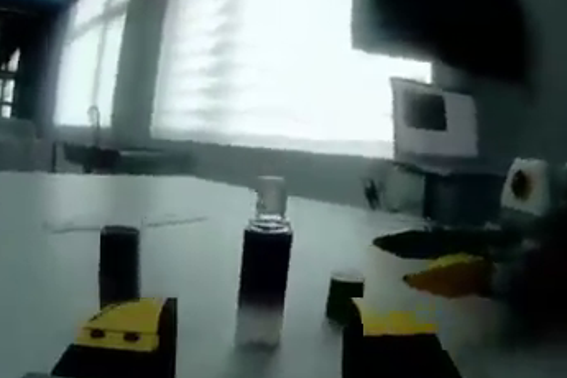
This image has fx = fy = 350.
Edge to edge, the cosmetic bottle spans 2.9 centimeters.
The nearer to the camera, of the dark screen and the cosmetic bottle, is the cosmetic bottle.
